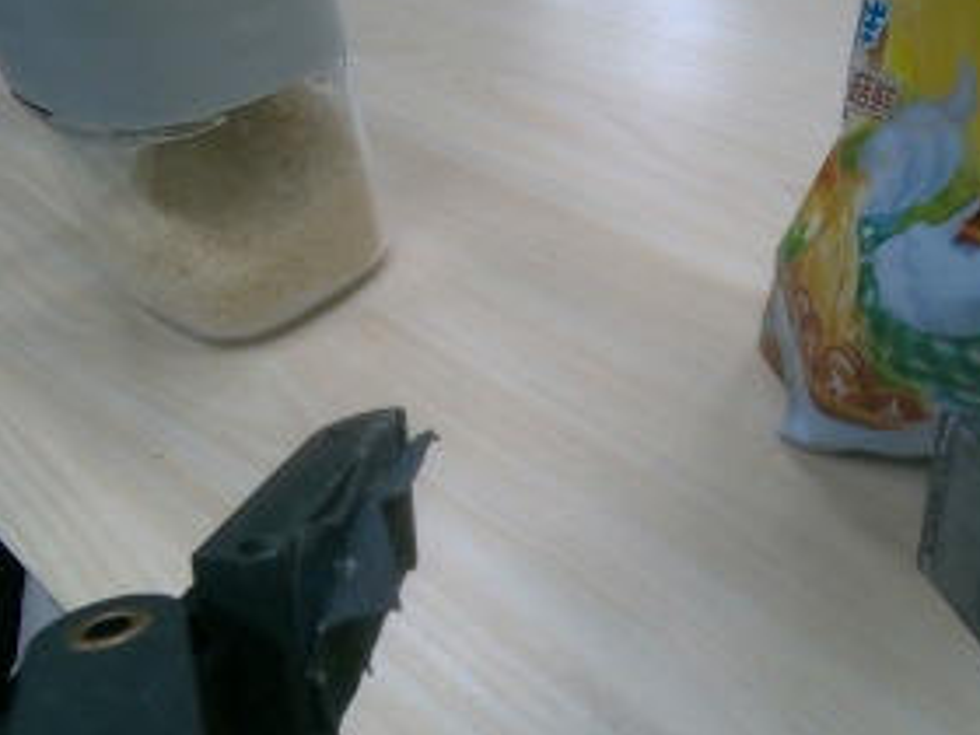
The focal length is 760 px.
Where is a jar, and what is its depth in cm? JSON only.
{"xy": [180, 78], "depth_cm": 16.7}
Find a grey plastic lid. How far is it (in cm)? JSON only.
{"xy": [131, 57], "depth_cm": 16.0}
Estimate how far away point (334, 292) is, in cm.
23.8
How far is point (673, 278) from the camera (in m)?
0.249
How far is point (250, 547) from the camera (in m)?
0.064
